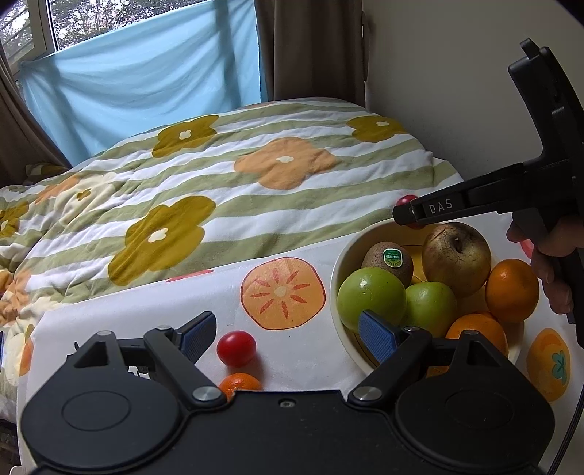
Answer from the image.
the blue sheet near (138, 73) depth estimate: 99cm
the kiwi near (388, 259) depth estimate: 23cm
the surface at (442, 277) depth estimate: 21cm
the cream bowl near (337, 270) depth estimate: 24cm
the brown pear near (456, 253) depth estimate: 21cm
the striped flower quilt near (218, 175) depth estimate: 73cm
